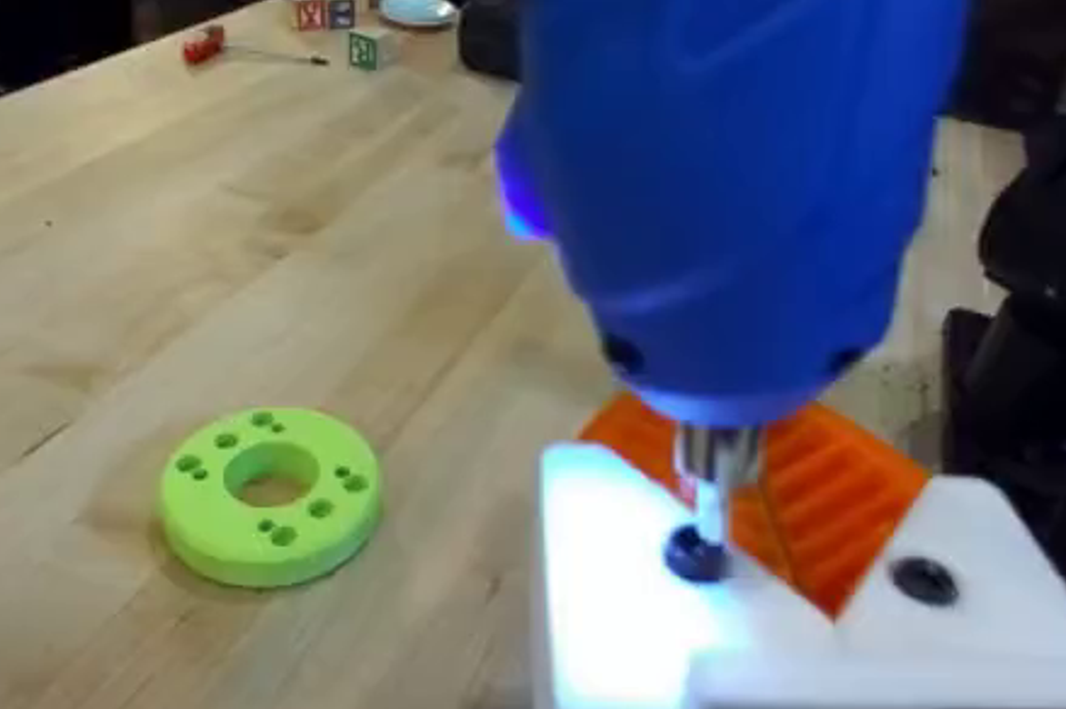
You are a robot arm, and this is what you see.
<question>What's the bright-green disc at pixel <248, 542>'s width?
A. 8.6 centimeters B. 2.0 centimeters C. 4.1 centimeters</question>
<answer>A</answer>
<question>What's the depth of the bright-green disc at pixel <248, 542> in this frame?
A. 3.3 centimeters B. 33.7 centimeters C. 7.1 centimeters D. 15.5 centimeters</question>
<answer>B</answer>
